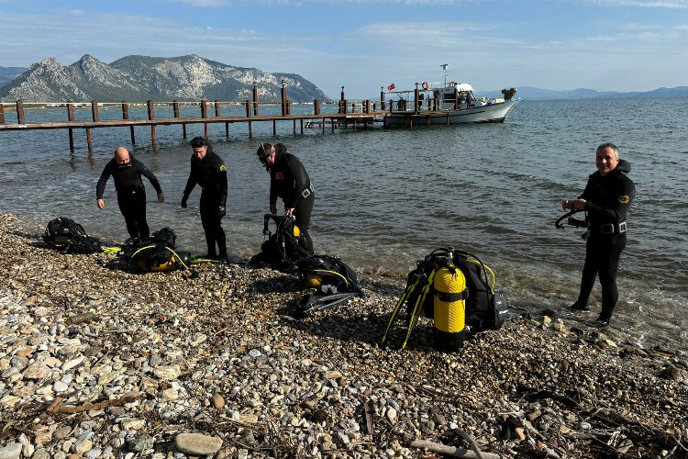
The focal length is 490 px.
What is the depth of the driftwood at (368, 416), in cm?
369.7
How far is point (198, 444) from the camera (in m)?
3.182
